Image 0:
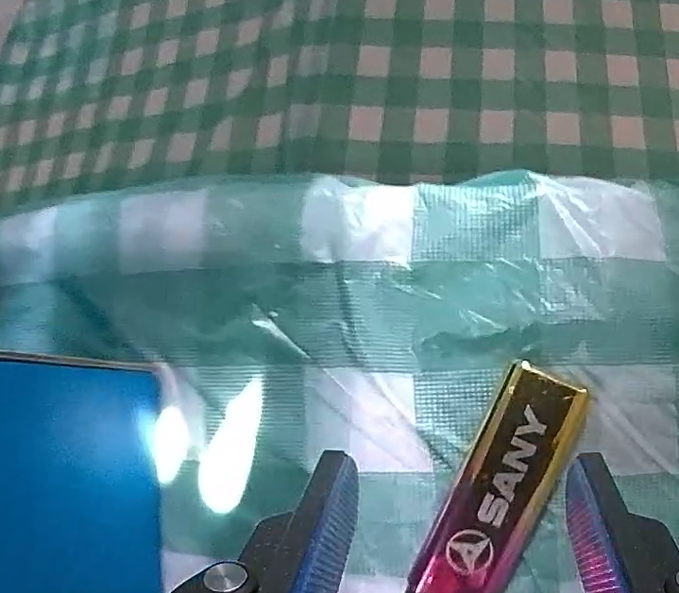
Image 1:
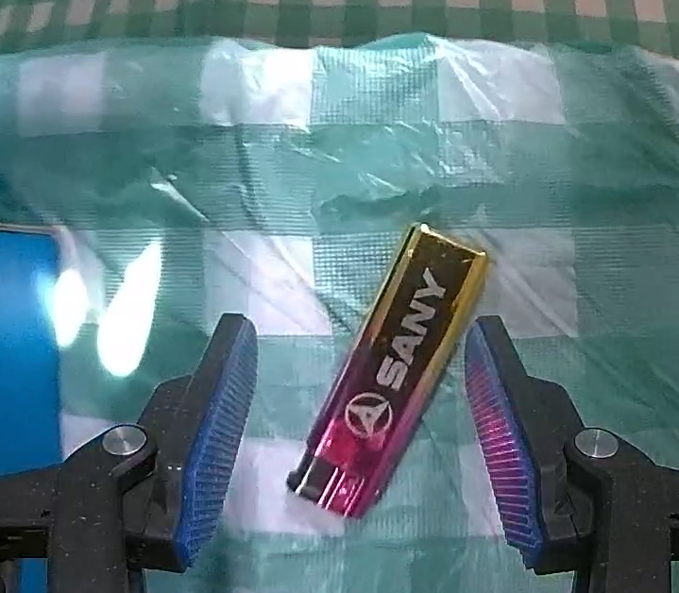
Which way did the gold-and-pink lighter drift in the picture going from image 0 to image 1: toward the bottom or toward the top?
toward the top

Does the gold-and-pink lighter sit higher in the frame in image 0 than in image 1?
no

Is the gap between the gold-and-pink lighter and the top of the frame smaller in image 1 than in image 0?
yes

